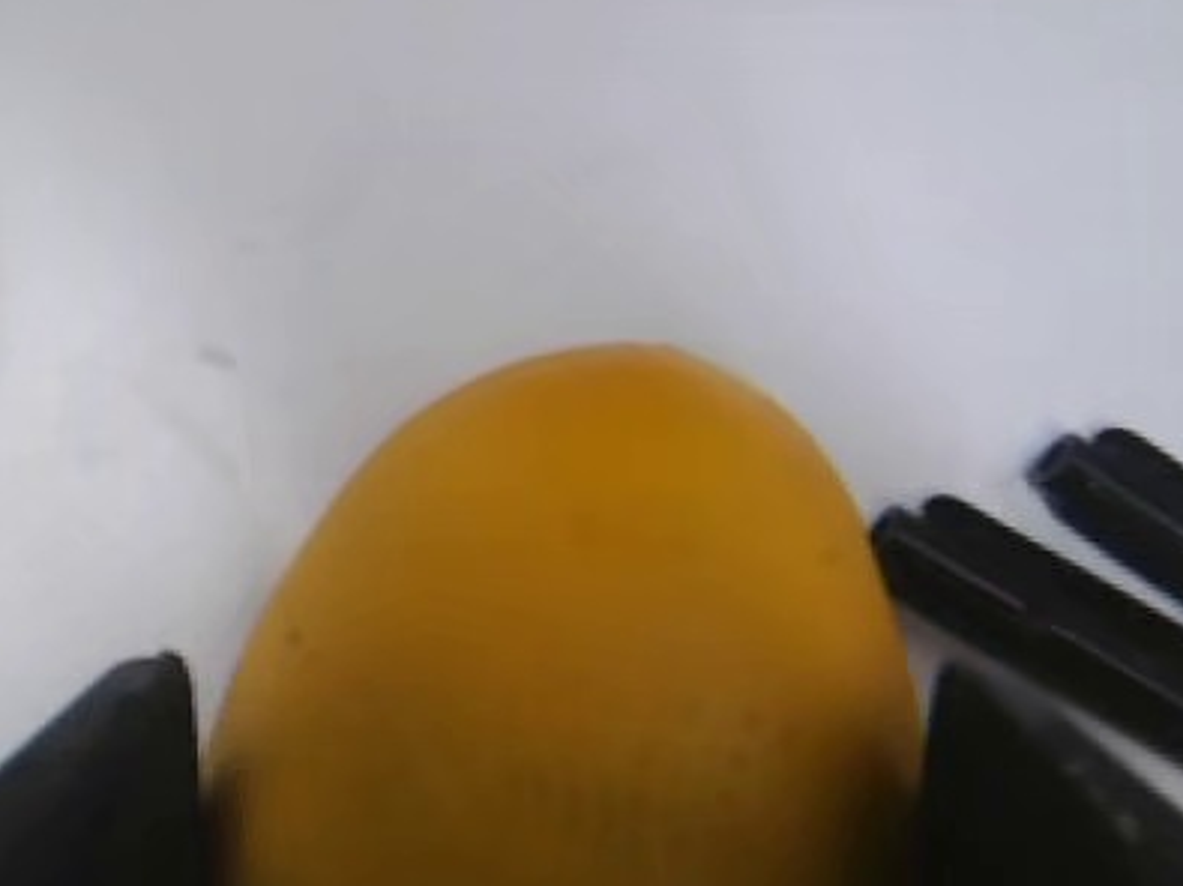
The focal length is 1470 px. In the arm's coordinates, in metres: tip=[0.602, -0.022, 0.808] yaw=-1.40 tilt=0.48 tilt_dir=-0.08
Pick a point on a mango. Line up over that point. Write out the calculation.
Mango: at (570, 764)
Spot straight below the gripper: (557, 814)
Gap right in the picture ≈ -0.002 m
Gap up in the picture ≈ 0.007 m
Picture right, in the arm's axes = (cos(yaw), sin(yaw)) = (cos(-1.40), sin(-1.40)) = (0.170, -0.985)
Picture up, in the arm's axes = (-sin(yaw), cos(yaw)) = (0.985, 0.170)
Move = gap right * picture right + gap up * picture up = -0.002 * (0.170, -0.985) + 0.007 * (0.985, 0.170) = (0.007, 0.003) m
New position = tip + move = (0.602, -0.022) + (0.007, 0.003) = (0.609, -0.019) m
Distance to move = sqrt(0.007^2 + 0.003^2) = 0.008 m
Lined up before the move (within 0.02 m)? 0.008 < 0.02, so yes
